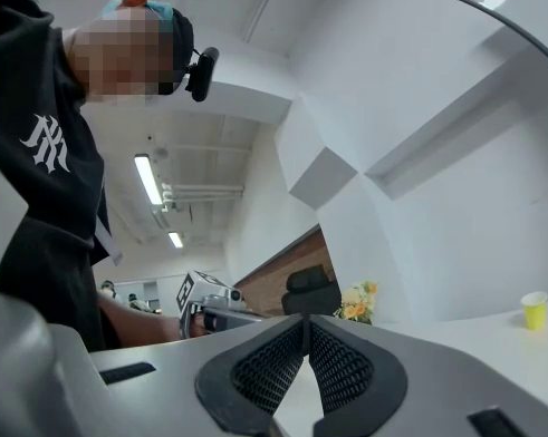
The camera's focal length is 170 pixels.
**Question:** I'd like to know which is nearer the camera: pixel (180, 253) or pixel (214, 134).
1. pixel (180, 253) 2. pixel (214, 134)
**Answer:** 2. pixel (214, 134)

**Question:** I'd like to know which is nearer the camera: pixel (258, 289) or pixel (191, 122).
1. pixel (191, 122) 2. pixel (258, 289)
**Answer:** 1. pixel (191, 122)

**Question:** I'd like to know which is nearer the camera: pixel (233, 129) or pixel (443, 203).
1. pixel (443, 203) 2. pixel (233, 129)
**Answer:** 1. pixel (443, 203)

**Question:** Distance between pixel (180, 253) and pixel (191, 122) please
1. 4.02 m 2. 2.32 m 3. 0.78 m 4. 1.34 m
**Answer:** 1. 4.02 m

